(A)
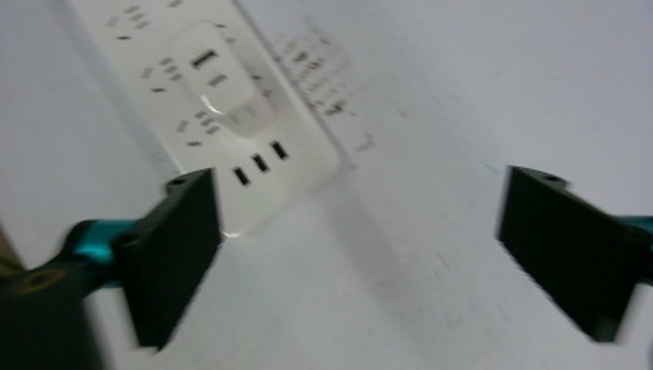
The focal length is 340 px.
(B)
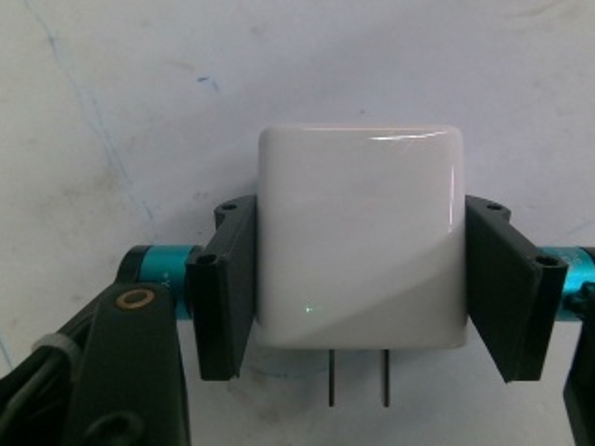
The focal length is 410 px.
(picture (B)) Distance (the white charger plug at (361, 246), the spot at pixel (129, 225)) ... 3.0 in
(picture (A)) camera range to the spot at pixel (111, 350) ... 8.8 in
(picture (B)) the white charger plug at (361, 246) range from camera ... 3.3 in
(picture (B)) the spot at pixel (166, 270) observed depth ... 3.2 in
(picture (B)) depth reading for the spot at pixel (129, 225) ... 4.9 in
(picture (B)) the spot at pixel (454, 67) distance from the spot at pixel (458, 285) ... 2.9 in
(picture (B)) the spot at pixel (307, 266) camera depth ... 3.3 in
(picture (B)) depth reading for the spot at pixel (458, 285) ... 3.2 in
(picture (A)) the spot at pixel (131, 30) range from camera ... 8.3 in
